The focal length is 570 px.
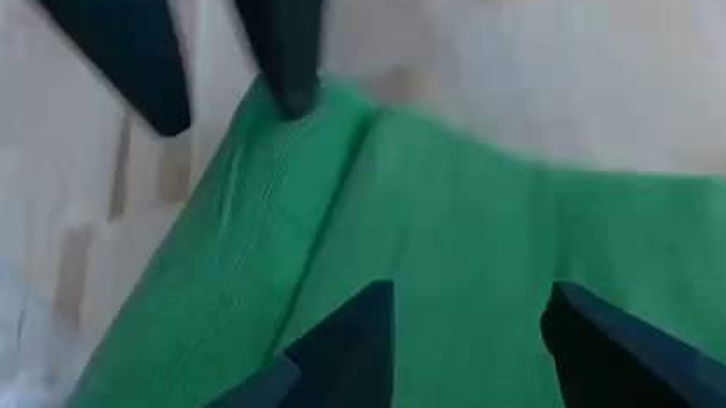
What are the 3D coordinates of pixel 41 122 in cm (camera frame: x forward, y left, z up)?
(21.9, 11.7, 3.0)

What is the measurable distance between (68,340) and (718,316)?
0.178 metres

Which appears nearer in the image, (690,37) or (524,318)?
(524,318)

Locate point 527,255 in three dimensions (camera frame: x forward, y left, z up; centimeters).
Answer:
(14.9, -4.5, -1.4)

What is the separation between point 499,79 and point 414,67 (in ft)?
0.096

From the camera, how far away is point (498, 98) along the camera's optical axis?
175mm

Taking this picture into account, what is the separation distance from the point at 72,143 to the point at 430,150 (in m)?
0.129

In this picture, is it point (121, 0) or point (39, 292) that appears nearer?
point (121, 0)

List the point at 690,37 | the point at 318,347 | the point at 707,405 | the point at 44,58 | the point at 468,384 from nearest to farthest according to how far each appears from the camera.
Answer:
the point at 707,405, the point at 318,347, the point at 468,384, the point at 690,37, the point at 44,58

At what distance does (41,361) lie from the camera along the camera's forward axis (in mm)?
172

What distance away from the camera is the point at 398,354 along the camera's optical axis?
142 mm

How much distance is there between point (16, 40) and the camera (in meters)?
0.246

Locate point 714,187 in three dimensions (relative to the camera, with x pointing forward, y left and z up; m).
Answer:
(0.144, -0.096, 0.005)

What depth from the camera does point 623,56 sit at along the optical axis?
0.170m

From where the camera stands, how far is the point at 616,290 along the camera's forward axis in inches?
5.48

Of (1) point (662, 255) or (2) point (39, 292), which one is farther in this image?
(2) point (39, 292)

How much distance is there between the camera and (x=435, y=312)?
145 mm

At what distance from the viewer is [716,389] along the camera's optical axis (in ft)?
0.198

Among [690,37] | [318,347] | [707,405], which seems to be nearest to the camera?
[707,405]

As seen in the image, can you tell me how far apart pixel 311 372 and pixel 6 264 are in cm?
16.2

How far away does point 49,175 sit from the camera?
205 millimetres

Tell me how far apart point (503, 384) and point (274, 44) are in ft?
0.313

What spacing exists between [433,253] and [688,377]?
9.1 cm
